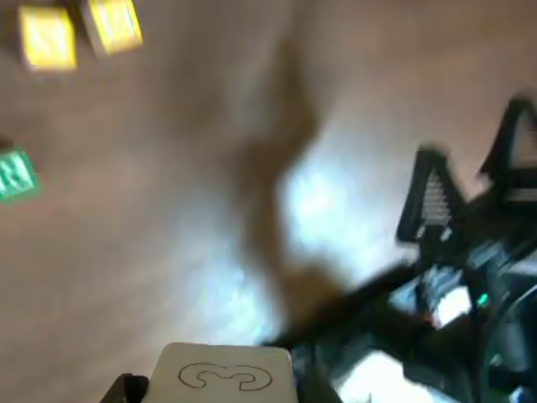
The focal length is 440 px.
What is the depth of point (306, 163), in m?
0.456
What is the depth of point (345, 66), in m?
0.447
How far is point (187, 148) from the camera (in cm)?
39.2
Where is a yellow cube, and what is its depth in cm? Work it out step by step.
Location: (47, 24)
Endpoints: (22, 38), (74, 38)
Size in pixels = 74 - 22 = 52 px
Physical size ~ 3.4 cm
Distance = focal length * physical size / size in pixels = 440 * 3.4 / 52 = 28.8 cm
